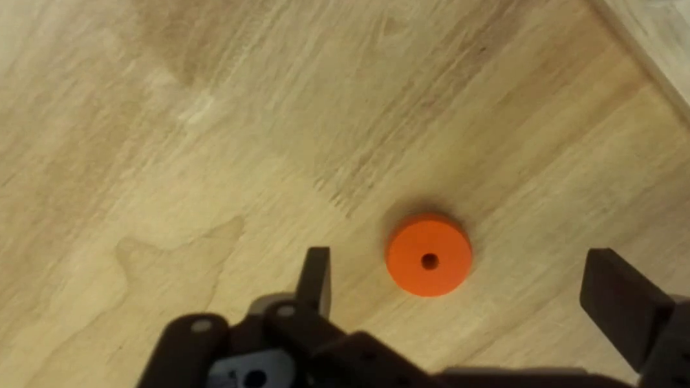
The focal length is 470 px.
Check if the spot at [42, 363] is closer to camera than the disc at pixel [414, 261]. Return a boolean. False
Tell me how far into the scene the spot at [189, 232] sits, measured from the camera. Maybe 8.6 inches.
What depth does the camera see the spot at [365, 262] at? 8.4 inches or so.
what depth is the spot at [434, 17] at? That's 7.1 inches.
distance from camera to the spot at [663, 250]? About 7.7 inches.
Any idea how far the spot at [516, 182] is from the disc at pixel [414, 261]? Straight line: 2.1 inches.
